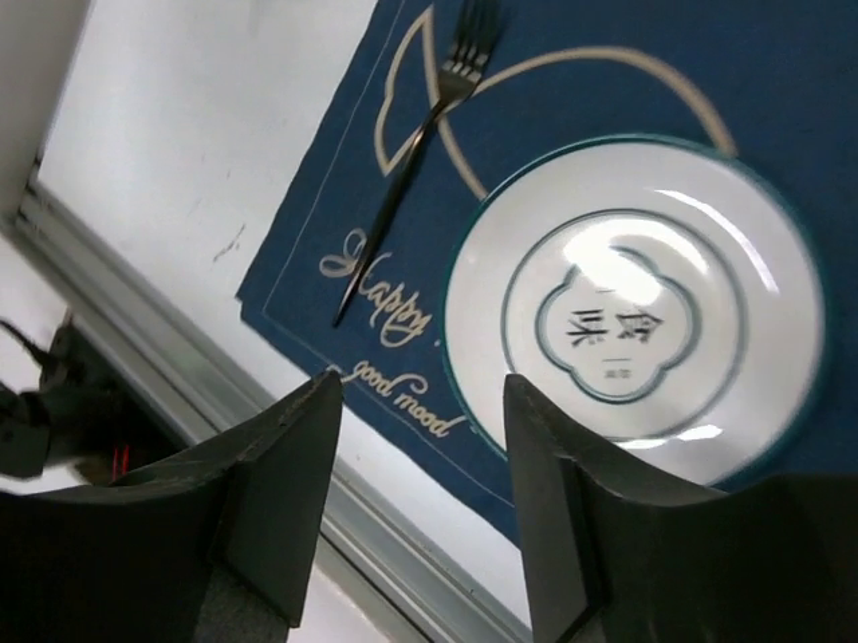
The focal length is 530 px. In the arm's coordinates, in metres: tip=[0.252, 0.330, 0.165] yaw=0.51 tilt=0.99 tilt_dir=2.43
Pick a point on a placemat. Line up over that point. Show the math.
Placemat: at (752, 79)
Going straight down, the gripper lands at: (558, 363)
Error right in the image ≈ 0.091 m
Error up in the image ≈ 0.132 m
Image right, in the arm's axes = (cos(yaw), sin(yaw)) = (cos(0.51), sin(0.51)) = (0.873, 0.488)
Image up, in the arm's axes = (-sin(yaw), cos(yaw)) = (-0.488, 0.873)
Move = error right × image right + error up × image up = 0.091 × (0.873, 0.488) + 0.132 × (-0.488, 0.873) = (0.015, 0.160) m
Target = tip + move = (0.252, 0.330) + (0.015, 0.160) = (0.267, 0.490) m
Distance to move = √(0.015² + 0.160²) = 0.161 m
Lined up already (within 0.02 m)? 0.161 ≥ 0.02, so no
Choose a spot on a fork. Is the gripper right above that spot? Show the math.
Fork: at (477, 27)
Going straight down, the gripper lands at: (558, 363)
Error right in the image ≈ -0.043 m
Error up in the image ≈ 0.191 m
Image right, in the arm's axes = (cos(yaw), sin(yaw)) = (cos(0.51), sin(0.51)) = (0.873, 0.488)
Image up, in the arm's axes = (-sin(yaw), cos(yaw)) = (-0.488, 0.873)
Move = error right × image right + error up × image up = -0.043 × (0.873, 0.488) + 0.191 × (-0.488, 0.873) = (-0.131, 0.146) m
Target = tip + move = (0.252, 0.330) + (-0.131, 0.146) = (0.121, 0.476) m
Distance to move = √((-0.131)² + 0.146²) = 0.196 m
Lined up (within 0.02 m)? 0.196 ≥ 0.02, so no
